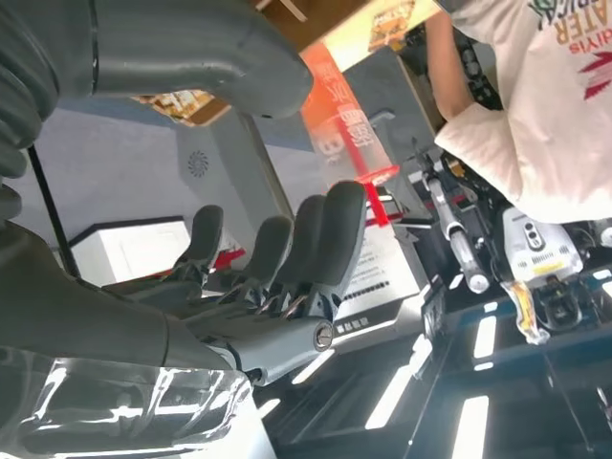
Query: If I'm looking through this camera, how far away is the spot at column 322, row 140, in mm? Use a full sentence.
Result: The spot at column 322, row 140 appears at a camera distance of 495 mm.
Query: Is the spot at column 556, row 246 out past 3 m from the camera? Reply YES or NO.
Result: NO.
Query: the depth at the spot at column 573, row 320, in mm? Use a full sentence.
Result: Relative to the camera, the spot at column 573, row 320 sits at a depth of 1881 mm.
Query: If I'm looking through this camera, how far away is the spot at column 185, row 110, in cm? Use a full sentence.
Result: The camera is separated from the spot at column 185, row 110 by 23.6 cm.
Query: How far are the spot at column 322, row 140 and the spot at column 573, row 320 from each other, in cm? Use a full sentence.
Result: A string stretched from the spot at column 322, row 140 to the spot at column 573, row 320 would measure 190.8 cm.
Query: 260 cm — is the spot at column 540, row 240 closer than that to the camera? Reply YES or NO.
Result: YES.
